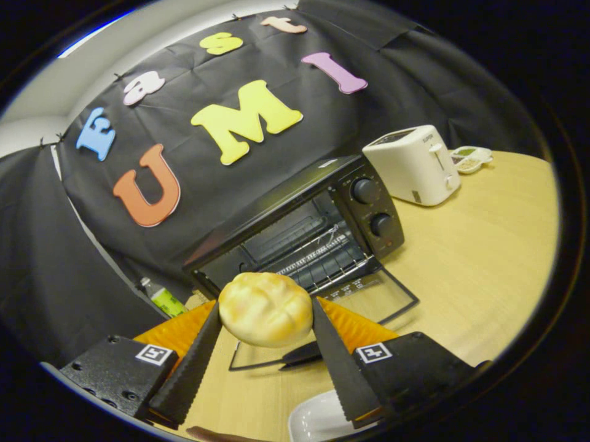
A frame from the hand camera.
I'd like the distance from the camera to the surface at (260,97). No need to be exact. roughly 62 cm
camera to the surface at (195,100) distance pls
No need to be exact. roughly 61 cm
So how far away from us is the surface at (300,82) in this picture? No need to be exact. roughly 61 cm
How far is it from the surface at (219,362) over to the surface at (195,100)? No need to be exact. roughly 97 cm
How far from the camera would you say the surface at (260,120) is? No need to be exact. roughly 63 cm
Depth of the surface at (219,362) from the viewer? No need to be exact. roughly 25 cm
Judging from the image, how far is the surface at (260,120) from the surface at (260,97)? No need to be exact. roughly 13 cm
